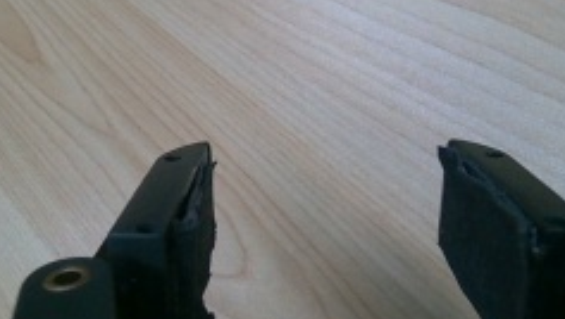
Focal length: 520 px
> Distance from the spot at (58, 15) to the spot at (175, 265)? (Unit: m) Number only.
0.163
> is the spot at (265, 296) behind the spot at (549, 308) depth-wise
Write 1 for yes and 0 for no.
1
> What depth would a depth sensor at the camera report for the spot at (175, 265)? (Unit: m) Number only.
0.071
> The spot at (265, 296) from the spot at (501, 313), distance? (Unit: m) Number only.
0.068
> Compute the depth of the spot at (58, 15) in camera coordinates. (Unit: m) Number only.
0.200
